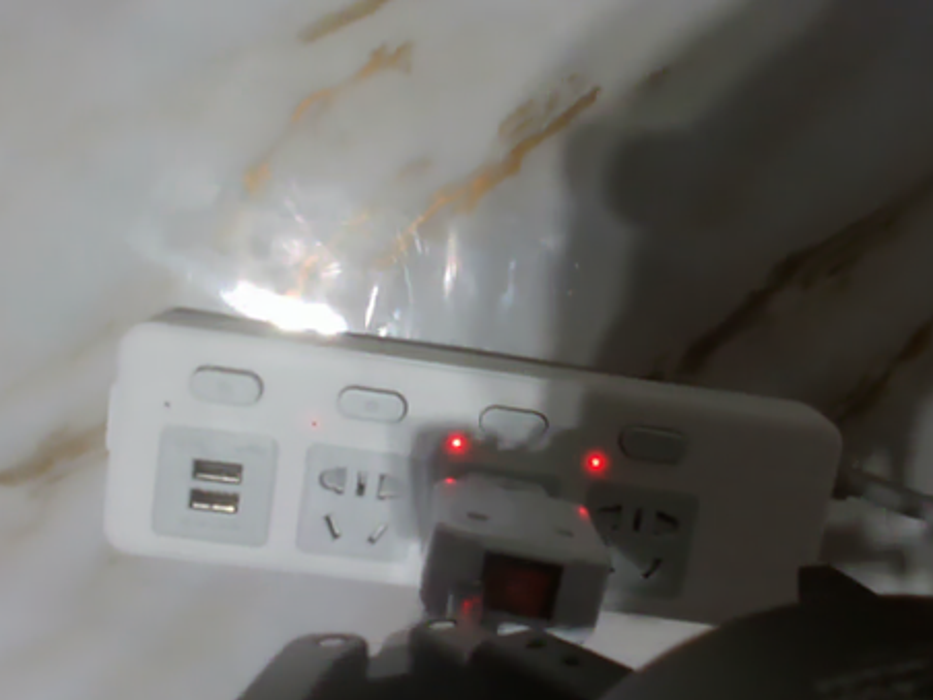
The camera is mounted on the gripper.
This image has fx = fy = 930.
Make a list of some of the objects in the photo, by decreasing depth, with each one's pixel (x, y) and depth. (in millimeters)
- white power strip: [240, 442]; 270 mm
- white plug adapter: [500, 552]; 211 mm

